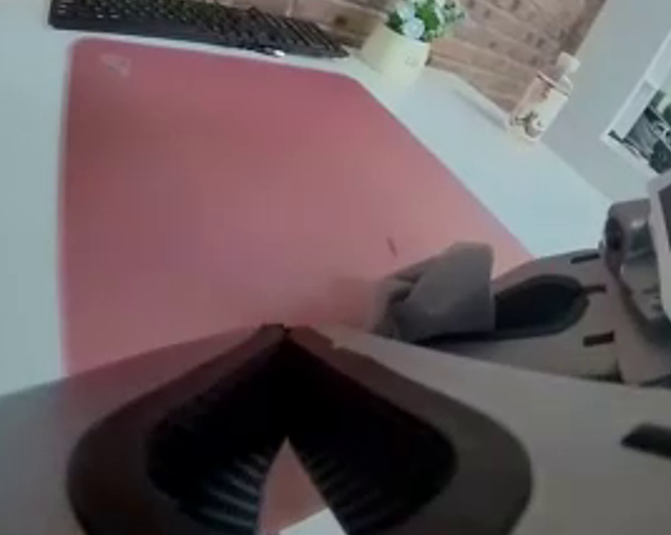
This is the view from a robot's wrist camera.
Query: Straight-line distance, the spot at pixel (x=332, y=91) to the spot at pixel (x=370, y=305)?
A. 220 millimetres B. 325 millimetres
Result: B.
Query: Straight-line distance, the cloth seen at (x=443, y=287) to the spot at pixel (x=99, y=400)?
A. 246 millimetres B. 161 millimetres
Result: B.
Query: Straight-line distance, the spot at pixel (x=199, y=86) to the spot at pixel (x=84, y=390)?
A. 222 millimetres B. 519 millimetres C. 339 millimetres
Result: C.
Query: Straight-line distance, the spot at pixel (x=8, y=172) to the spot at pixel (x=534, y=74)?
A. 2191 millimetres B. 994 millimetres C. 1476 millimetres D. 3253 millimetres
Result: C.
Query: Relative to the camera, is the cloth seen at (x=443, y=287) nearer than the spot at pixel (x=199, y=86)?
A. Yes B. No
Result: A.
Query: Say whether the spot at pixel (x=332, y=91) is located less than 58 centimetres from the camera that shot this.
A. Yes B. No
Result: A.
